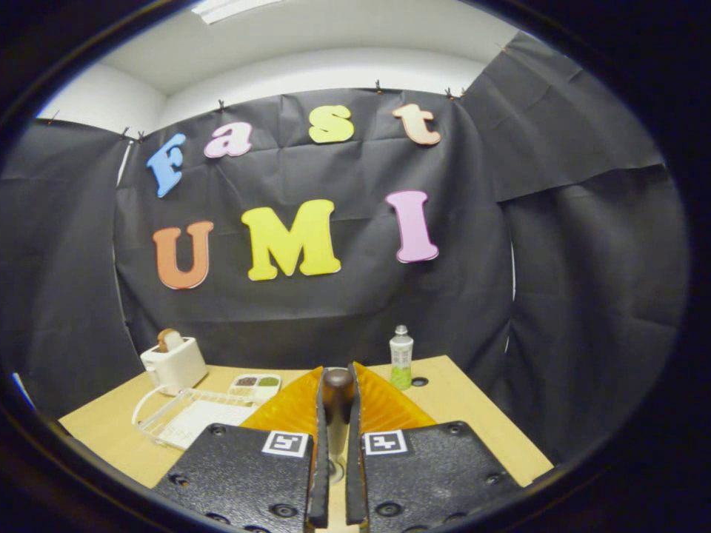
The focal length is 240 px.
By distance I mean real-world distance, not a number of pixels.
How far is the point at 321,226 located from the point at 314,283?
23.9 cm

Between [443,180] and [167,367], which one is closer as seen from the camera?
[167,367]

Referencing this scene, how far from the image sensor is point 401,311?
88.2 centimetres

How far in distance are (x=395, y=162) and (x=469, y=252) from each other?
1.674ft

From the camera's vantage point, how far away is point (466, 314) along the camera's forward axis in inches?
35.19

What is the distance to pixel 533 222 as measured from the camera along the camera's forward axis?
2.324 feet

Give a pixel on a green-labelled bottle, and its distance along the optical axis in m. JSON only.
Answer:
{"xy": [402, 358], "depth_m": 0.557}

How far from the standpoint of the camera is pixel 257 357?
0.82 meters

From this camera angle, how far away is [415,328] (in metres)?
0.89

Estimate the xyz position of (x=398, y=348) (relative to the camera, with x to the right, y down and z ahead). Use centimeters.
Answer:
(10.9, 23.3, 55.9)

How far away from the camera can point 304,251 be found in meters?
0.85

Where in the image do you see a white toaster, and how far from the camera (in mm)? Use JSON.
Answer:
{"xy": [172, 365], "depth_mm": 461}

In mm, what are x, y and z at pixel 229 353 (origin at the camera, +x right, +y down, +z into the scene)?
(-504, 405, 810)

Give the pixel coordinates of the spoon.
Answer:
(338, 397)

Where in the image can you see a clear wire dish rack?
[167, 419]

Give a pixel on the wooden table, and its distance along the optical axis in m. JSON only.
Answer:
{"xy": [458, 415], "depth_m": 0.393}

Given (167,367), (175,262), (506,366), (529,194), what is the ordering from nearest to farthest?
(167,367), (529,194), (175,262), (506,366)

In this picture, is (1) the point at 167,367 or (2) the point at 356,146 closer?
(1) the point at 167,367

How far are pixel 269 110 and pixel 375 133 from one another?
49.7 centimetres

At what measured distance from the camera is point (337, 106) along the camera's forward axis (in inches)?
33.24

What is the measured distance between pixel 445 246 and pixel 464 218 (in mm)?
164

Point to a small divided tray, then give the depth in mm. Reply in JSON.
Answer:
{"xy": [255, 385], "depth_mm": 585}

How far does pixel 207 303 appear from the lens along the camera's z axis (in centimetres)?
79.3
